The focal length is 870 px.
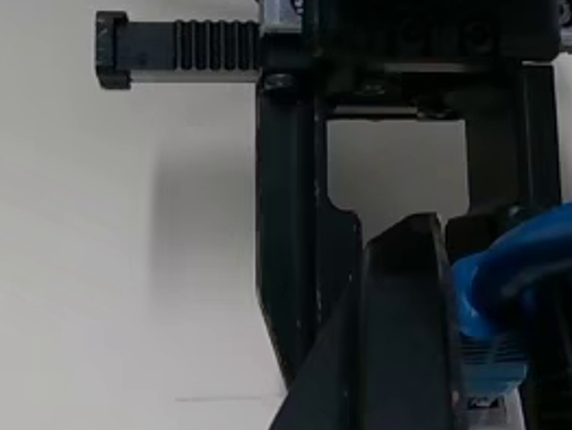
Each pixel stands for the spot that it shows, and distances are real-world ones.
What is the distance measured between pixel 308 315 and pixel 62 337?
6.0 centimetres

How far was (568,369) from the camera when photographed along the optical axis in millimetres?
67

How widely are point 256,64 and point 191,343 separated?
0.06 meters

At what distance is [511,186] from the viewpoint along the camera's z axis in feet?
0.45

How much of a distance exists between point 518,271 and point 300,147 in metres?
0.07

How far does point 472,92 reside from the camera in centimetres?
14.1

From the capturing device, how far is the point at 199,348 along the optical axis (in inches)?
6.55

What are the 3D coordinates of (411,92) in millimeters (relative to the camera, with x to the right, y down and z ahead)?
(21, -20, 140)

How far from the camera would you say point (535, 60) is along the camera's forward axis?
0.400 feet

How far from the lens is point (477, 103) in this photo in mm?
144

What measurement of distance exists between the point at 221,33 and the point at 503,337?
0.279 ft

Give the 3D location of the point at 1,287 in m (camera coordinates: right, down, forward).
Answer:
(-0.054, 0.014, 0.176)

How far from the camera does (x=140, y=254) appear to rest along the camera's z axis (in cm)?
17.9

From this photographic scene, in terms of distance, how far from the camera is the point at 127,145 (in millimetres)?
197

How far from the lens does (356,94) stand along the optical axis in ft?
0.45

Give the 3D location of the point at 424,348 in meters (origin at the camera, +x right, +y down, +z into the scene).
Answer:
(0.011, 0.011, 0.068)
